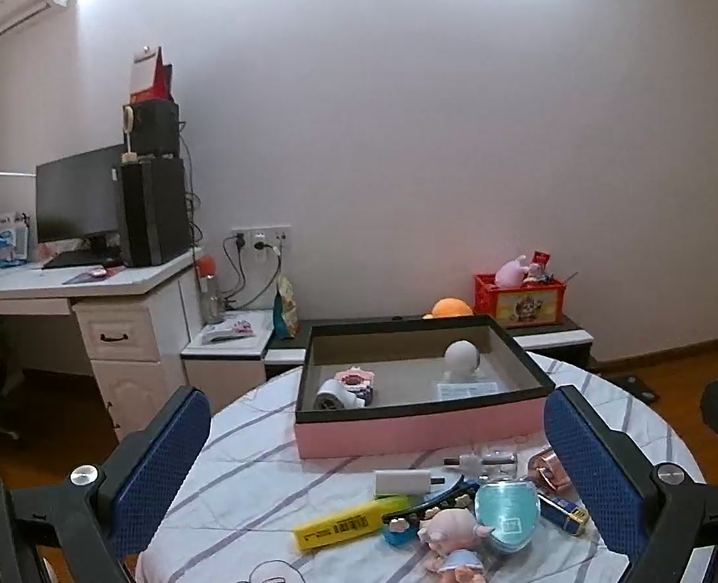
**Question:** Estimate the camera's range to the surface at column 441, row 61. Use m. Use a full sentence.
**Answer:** The picture puts the surface at column 441, row 61 at a depth of 1.37 m.

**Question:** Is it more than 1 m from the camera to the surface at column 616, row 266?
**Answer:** Yes.

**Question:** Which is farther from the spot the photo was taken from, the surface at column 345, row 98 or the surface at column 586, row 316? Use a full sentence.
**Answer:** In this photo, of the surface at column 345, row 98 and the surface at column 586, row 316, the more distant one is the surface at column 586, row 316.

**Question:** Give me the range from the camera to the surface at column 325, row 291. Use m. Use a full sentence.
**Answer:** From the viewpoint of this photo, the surface at column 325, row 291 is 1.62 m away.

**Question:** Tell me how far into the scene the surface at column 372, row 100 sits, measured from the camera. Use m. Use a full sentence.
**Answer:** From the lens, the surface at column 372, row 100 is about 1.41 m away.

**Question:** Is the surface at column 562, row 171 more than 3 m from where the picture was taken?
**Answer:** No.

